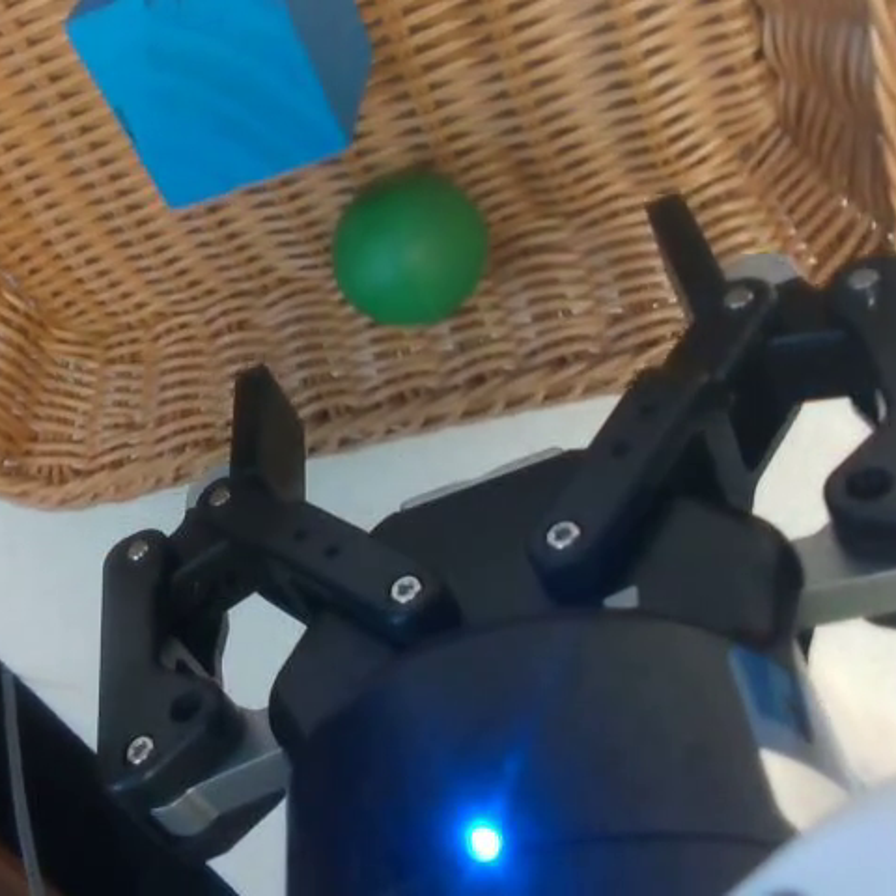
[request] To check whether a tray fits between them, you run a ruler from the green ball toward the blue cube seen at column 234, row 94. Which way in the picture does it point, right or left?
Options: left | right
[reply] left
[request] To touch the blue cube seen at column 234, row 94 and then the green ball, should the gripper travel to the right or left?
Options: left | right
[reply] right
